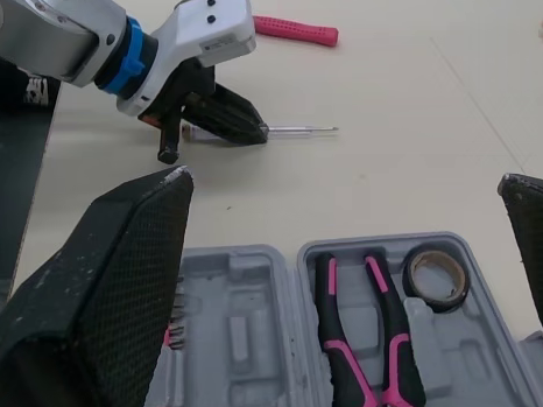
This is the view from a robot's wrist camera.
What's the grasp width for the black tape roll in millimetres? A rough figure will do.
Answer: 42
checking depth order, the black tape roll or the screwdriver nearer the camera?
Answer: black tape roll
